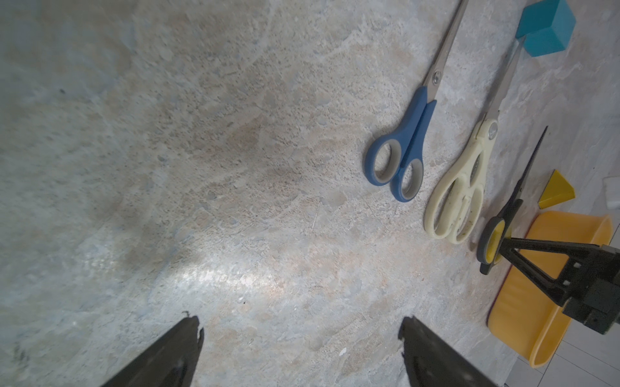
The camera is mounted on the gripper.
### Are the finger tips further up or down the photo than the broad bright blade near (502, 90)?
down

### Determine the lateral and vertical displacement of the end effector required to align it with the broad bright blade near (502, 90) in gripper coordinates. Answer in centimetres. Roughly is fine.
right: 19 centimetres, up: 8 centimetres

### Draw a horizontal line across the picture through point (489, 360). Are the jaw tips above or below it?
above

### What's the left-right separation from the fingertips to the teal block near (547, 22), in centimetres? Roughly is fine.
right: 22 centimetres

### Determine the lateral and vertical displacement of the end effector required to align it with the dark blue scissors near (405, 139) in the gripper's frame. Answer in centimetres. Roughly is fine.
right: 8 centimetres, up: 5 centimetres

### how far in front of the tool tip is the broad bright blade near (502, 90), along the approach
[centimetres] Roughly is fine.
17 centimetres

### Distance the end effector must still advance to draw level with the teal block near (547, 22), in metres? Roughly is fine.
0.18 metres

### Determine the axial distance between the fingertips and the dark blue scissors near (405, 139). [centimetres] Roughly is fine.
10 centimetres

